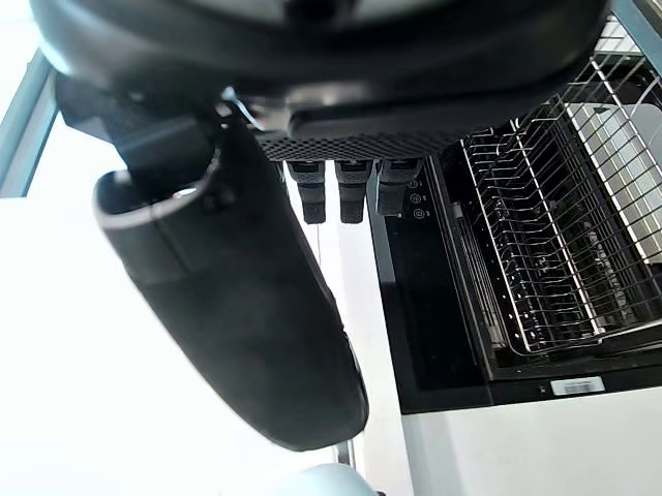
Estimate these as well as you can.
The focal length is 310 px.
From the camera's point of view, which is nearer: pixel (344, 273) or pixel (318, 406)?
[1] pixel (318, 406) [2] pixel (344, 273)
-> [1] pixel (318, 406)
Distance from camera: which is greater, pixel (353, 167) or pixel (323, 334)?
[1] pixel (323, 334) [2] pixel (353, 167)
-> [2] pixel (353, 167)
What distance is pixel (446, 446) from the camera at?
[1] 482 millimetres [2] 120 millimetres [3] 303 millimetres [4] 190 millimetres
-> [3] 303 millimetres
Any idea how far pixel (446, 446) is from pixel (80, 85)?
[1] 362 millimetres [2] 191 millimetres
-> [1] 362 millimetres
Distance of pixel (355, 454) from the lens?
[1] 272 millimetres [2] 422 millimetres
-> [1] 272 millimetres
